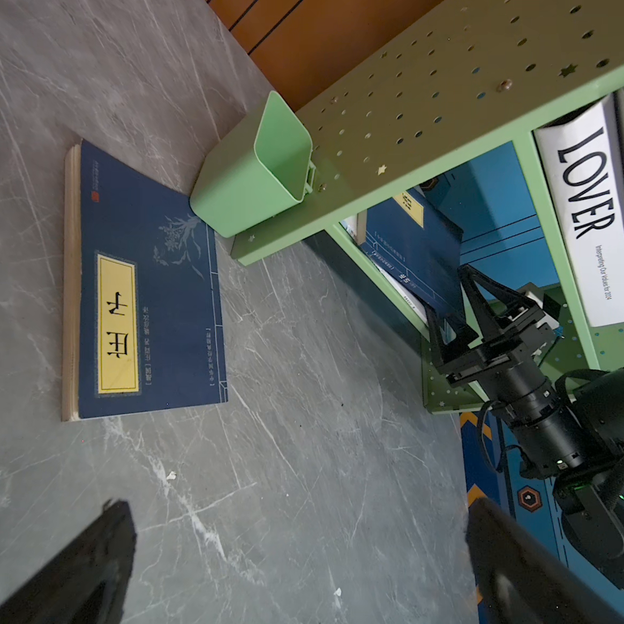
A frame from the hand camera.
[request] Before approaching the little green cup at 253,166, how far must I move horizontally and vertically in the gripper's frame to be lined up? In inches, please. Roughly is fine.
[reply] 1 in to the left / 2 in up
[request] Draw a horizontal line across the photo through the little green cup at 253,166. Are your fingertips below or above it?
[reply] below
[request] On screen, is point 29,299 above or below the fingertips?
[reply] above
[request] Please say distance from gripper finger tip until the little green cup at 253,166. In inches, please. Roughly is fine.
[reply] roughly 10 in
